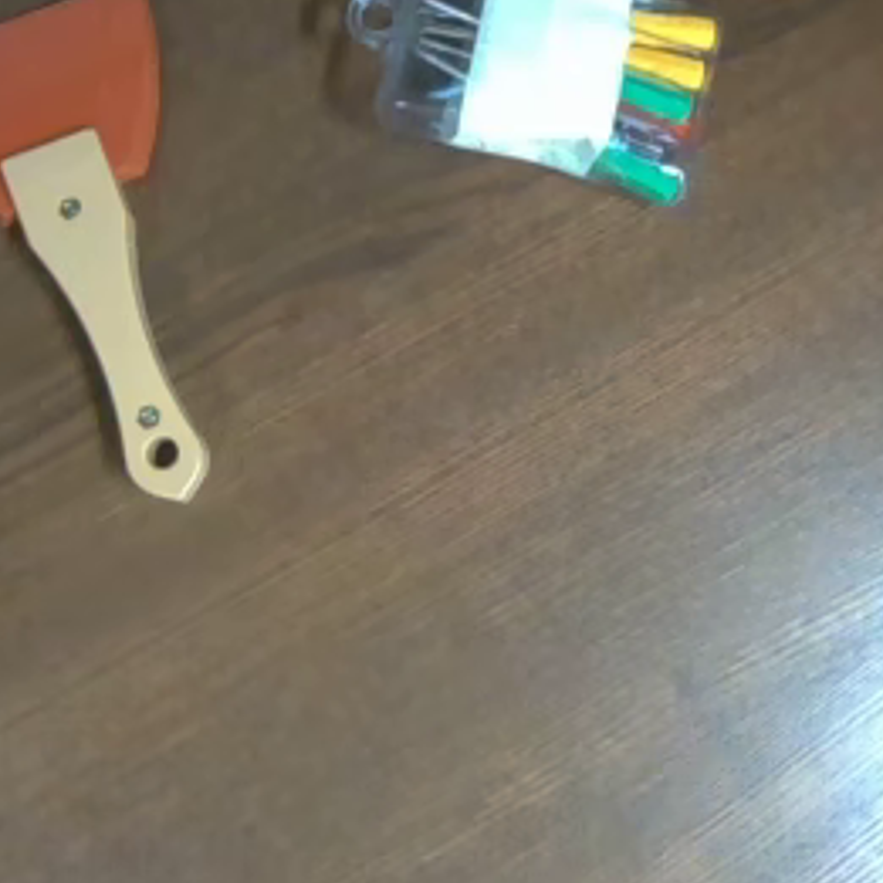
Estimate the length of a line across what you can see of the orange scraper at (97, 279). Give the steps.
Actual size ≈ 18.2 cm
Endpoints: (6, 25), (177, 499)
Apparent size = sqrt((177 - 6)^2 + (499 - 25)^2) = 504 px
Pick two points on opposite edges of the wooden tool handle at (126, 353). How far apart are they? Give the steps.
Actual size ≈ 12.9 cm
Endpoints: (47, 146), (183, 500)
Apparent size = sqrt((183 - 47)^2 + (500 - 146)^2) = 379 px
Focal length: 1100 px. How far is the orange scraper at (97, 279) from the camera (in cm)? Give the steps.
Distance from the camera = focal length * actual size / apparent size = 1100 * 18.2 / 504 = 39.7 cm
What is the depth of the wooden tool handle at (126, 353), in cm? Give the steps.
Distance from the camera = focal length * actual size / apparent size = 1100 * 12.9 / 379 = 37.4 cm
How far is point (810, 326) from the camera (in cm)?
39.4
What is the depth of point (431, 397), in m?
0.39
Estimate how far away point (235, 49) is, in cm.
39.8
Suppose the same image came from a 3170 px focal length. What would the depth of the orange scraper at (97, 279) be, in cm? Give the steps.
Distance from the camera = focal length * actual size / apparent size = 3170 * 18.2 / 504 = 114.5 cm
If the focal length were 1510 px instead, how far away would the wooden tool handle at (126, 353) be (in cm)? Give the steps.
Distance from the camera = focal length * actual size / apparent size = 1510 * 12.9 / 379 = 51.4 cm
